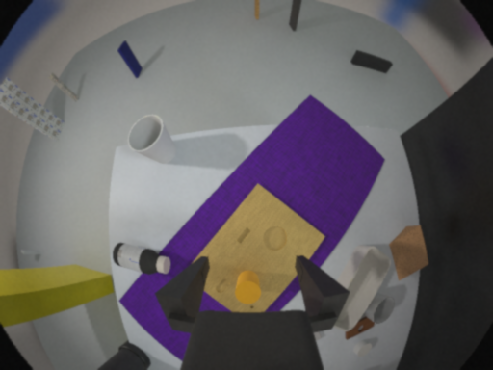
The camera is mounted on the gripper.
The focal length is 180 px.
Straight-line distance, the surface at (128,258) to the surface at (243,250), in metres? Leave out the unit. 0.210
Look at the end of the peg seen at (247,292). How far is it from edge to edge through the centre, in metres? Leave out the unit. 0.036
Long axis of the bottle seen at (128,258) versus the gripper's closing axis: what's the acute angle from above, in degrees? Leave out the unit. 3
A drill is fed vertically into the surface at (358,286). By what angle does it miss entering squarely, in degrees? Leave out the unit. 1
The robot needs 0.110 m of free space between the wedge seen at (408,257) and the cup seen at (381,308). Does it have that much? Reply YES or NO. NO
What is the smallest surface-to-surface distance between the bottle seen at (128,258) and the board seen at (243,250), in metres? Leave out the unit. 0.027
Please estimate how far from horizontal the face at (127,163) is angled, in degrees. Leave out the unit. 0
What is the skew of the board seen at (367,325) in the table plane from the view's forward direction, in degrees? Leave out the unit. 85
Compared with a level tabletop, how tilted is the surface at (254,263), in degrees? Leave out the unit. 0
